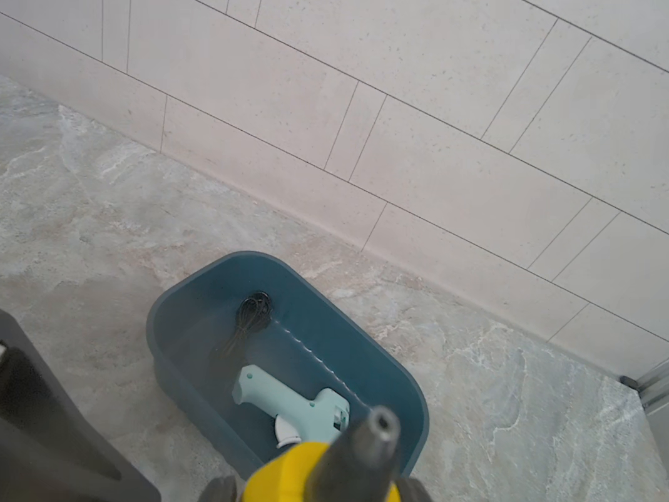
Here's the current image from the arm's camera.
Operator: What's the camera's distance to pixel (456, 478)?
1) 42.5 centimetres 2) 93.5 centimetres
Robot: 1)
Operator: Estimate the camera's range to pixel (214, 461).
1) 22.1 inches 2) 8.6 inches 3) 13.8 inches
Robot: 3)
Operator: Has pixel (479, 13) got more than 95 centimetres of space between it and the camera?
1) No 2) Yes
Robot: 1)
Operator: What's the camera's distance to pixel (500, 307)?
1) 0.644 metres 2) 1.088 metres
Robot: 1)
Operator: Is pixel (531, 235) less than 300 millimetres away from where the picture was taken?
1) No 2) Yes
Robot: 1)
